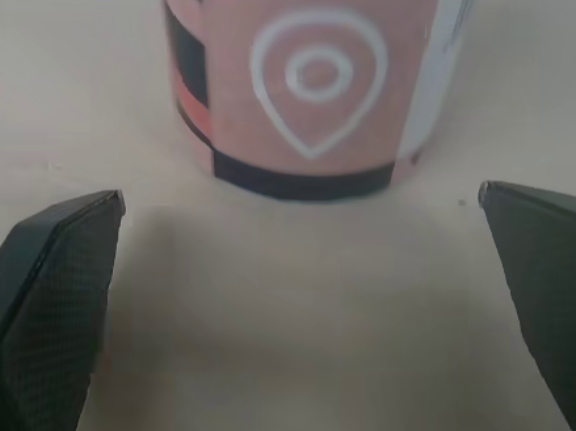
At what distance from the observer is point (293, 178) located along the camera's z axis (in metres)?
0.105

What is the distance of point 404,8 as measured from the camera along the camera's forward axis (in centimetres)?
8.0

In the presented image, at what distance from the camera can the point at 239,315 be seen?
0.327ft

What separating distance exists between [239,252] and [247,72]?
38mm

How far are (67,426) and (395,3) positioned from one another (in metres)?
0.079

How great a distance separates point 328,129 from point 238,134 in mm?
18

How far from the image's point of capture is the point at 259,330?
0.097 meters

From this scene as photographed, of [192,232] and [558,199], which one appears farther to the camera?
[192,232]

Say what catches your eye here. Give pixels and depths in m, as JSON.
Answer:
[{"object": "tube", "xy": [312, 29], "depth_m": 0.080}]

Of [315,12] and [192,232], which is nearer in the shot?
[315,12]

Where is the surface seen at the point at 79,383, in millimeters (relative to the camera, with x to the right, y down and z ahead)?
(-31, 25, 75)

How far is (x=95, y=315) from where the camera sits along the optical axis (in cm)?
8.1

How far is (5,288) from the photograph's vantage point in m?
0.060

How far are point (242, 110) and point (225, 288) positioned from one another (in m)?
0.035

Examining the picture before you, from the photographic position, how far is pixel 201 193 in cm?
11.5

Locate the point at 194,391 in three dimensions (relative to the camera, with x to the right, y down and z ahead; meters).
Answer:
(-0.016, 0.029, 0.087)

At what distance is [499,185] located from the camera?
0.310 ft

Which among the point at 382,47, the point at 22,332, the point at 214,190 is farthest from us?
the point at 214,190
